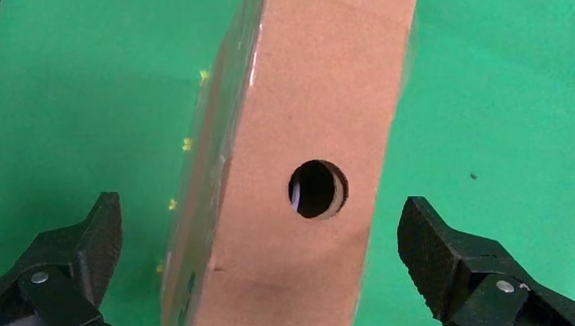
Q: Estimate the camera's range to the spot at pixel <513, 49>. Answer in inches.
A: Around 19 in
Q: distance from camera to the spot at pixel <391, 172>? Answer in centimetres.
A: Around 44 cm
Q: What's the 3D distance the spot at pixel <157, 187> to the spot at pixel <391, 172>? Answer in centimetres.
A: Around 23 cm
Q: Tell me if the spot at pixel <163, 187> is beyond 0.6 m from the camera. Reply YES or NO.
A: NO
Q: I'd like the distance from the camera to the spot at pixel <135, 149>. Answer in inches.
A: Around 15 in
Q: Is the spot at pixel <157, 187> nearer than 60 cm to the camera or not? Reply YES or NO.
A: YES
